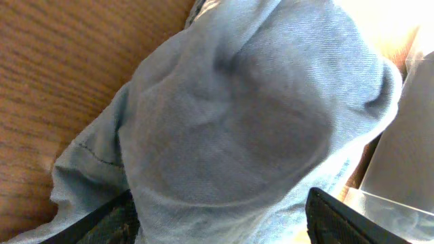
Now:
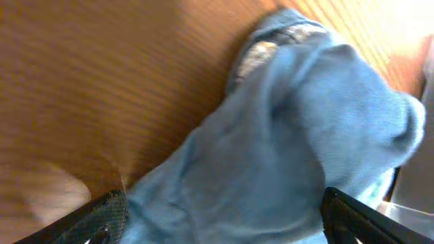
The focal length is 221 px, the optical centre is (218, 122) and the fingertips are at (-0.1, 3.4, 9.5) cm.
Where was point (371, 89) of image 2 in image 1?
[345, 39]
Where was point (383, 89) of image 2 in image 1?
[358, 39]
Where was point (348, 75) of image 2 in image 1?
[319, 20]
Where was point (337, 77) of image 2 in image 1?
[306, 22]
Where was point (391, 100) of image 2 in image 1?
[366, 54]
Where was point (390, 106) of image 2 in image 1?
[364, 61]
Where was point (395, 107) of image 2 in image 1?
[370, 64]
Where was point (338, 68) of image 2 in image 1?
[309, 10]
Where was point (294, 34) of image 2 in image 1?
out of view
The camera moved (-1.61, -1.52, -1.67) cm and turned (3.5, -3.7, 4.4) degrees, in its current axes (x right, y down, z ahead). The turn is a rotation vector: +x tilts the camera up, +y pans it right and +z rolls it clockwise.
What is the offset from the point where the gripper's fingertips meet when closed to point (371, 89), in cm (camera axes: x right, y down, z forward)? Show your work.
In image 1: (345, 39)
Lens distortion: small
With the camera's turn undone = (345, 39) rotated by (-3.5, 3.7, -4.4) degrees = (355, 41)
Disparity in y = 41 - 89 = -48 px
Pixels from centre = 41 - 122 = -81 px
Depth = (focal length * move down - pixels from centre * move ahead) / disparity = (221 * (-1.52) - (-81) * (-1.67)) / (-48) = (-335.92 - 135.27) / (-48) = -471.19 / (-48) = 9.8 cm
Right of the camera = (x - centre x) * depth / focal length = (371 - 218) * 9.8 / 221 = 6.8 cm
Down from the camera = (y - centre y) * depth / focal length = (89 - 122) * 9.8 / 221 = -1.5 cm
Offset = (right, down, depth) - fingertips = (6.8, -1.5, 9.8) - (-0.1, 3.4, 9.5) = (6.9, -4.9, 0.3) cm
Between the fingers? no
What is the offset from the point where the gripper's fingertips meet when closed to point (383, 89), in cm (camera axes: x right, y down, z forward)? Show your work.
In image 1: (358, 39)
Lens distortion: small
With the camera's turn undone = (358, 39) rotated by (-3.5, 3.7, -4.4) degrees = (369, 40)
Disparity in y = 40 - 89 = -49 px
Pixels from centre = 40 - 122 = -82 px
Depth = (focal length * move down - pixels from centre * move ahead) / disparity = (221 * (-1.52) - (-82) * (-1.67)) / (-49) = (-335.92 - 136.94) / (-49) = -472.86 / (-49) = 9.7 cm
Right of the camera = (x - centre x) * depth / focal length = (383 - 218) * 9.7 / 221 = 7.2 cm
Down from the camera = (y - centre y) * depth / focal length = (89 - 122) * 9.7 / 221 = -1.4 cm
Offset = (right, down, depth) - fingertips = (7.2, -1.4, 9.7) - (-0.1, 3.4, 9.5) = (7.3, -4.8, 0.2) cm
Between the fingers? no
